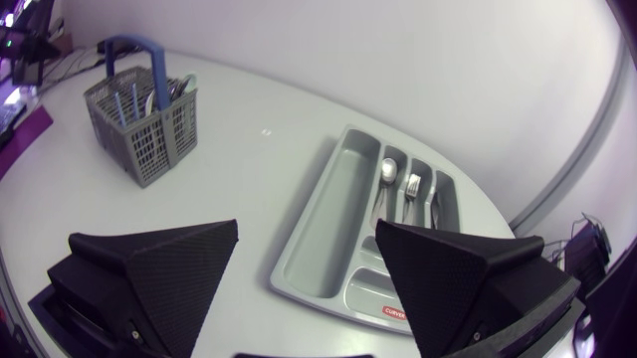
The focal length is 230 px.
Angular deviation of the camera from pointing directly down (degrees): 46°
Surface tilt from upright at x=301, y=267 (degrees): 87°
